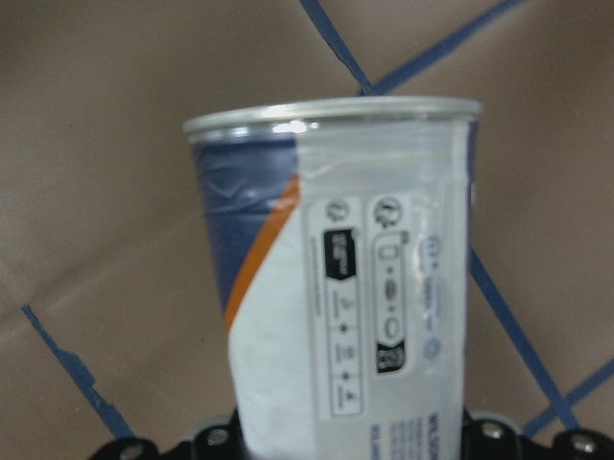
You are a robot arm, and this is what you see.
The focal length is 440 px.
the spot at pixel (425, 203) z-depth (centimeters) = 8.9
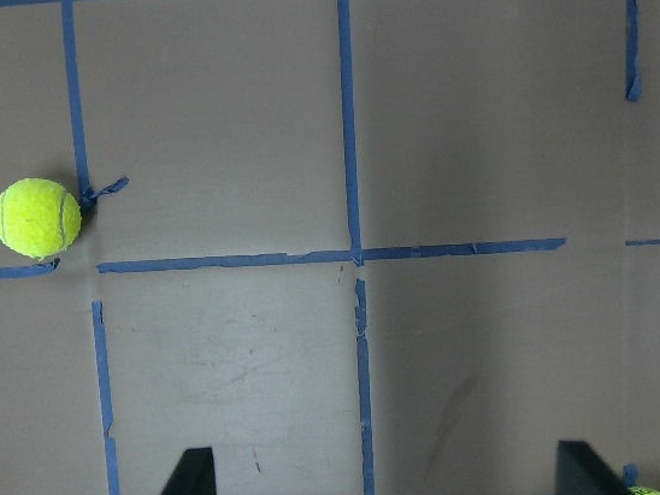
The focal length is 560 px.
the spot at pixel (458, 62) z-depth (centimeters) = 48.2
